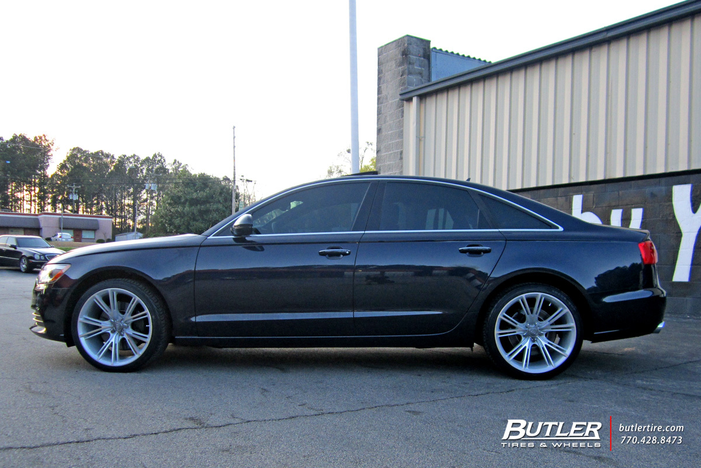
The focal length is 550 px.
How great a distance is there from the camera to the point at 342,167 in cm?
5516

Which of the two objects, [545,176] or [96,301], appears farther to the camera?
[545,176]

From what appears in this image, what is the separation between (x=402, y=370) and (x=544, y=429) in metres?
1.58

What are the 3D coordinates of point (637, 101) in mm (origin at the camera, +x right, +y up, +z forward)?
(4656, 2146, 8867)

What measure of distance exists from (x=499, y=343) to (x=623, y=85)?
265 inches

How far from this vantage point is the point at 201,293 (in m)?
4.34

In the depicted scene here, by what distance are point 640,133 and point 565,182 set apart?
1.49 meters

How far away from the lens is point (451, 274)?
428 cm

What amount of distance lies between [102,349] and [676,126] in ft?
27.6

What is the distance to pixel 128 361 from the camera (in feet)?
14.3

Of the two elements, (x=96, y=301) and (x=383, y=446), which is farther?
(x=96, y=301)

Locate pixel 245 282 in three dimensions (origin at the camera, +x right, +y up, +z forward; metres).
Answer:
(-0.83, -0.39, 4.32)

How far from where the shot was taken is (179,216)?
190 feet

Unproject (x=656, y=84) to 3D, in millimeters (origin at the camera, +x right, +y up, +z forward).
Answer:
(4815, 2350, 8609)

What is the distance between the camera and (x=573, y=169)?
975 centimetres

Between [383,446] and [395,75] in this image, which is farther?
[395,75]

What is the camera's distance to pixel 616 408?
11.7 feet

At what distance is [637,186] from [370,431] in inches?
294

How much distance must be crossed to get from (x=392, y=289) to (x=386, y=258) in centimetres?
25

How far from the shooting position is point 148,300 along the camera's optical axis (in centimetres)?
435

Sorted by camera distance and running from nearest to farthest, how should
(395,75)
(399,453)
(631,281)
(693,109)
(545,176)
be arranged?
(399,453) < (631,281) < (693,109) < (545,176) < (395,75)

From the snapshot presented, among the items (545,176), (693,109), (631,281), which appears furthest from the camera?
(545,176)

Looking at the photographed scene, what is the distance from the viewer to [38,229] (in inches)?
2822
